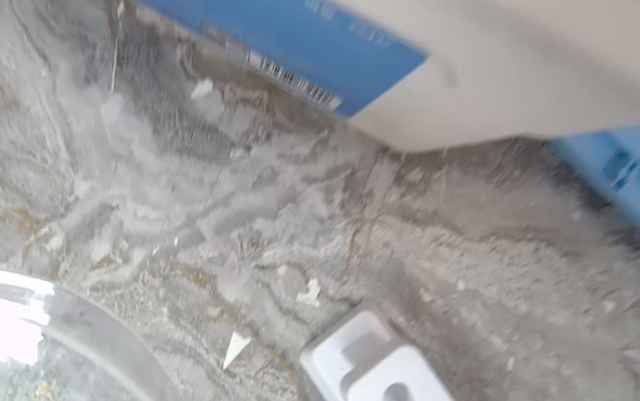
camera-to-spot at (261, 250) distance - 253 millimeters
nearer the camera, the spot at (395, 25) or the spot at (1, 44) - the spot at (395, 25)
depth reading for the spot at (391, 218) - 270 millimeters
the spot at (619, 83) camera range - 104 millimeters
3D dist the spot at (64, 159) to the spot at (395, 25) - 183 millimeters
camera depth of the spot at (251, 207) - 254 millimeters
camera depth of the spot at (64, 159) - 232 millimeters
the spot at (619, 83) to the spot at (391, 218) dist - 170 millimeters
